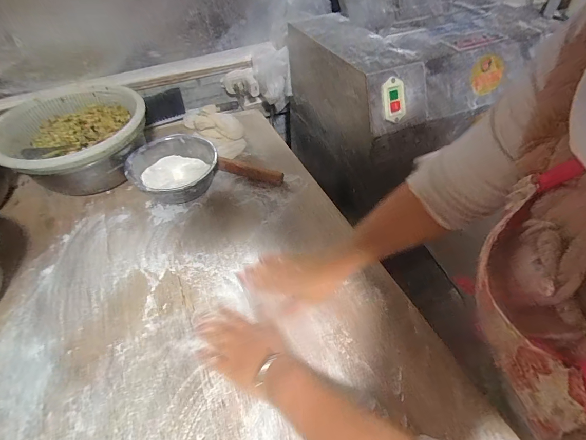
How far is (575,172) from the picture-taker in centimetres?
22.9

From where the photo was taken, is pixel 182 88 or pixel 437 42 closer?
pixel 437 42

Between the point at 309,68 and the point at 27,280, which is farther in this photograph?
the point at 309,68

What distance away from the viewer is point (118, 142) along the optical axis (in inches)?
24.04

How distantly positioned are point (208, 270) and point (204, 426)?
0.793 ft

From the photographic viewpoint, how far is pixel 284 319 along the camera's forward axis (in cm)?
50.1

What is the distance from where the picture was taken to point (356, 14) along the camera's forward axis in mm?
788

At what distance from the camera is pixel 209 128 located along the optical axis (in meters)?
0.759

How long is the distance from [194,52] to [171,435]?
0.855 metres

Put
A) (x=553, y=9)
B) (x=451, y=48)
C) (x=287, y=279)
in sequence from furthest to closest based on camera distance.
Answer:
1. (x=553, y=9)
2. (x=451, y=48)
3. (x=287, y=279)

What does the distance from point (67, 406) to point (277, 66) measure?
2.760ft

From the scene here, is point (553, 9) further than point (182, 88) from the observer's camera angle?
Yes

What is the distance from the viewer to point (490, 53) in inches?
26.44

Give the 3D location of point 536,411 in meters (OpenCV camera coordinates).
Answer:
(0.190, 0.149, 0.239)

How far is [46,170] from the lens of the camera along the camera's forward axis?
55.7 cm

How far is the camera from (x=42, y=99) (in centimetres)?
70.0

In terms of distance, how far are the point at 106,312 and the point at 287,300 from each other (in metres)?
0.300

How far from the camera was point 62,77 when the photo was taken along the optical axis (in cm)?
73.3

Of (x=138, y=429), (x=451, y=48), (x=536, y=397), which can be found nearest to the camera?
(x=536, y=397)

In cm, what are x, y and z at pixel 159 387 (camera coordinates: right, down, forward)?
(-19.0, 23.9, 43.7)

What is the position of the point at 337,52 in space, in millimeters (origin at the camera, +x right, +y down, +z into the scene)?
(92, -351, 643)

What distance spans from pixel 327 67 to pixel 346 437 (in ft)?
2.193

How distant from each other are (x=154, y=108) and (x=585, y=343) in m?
0.939
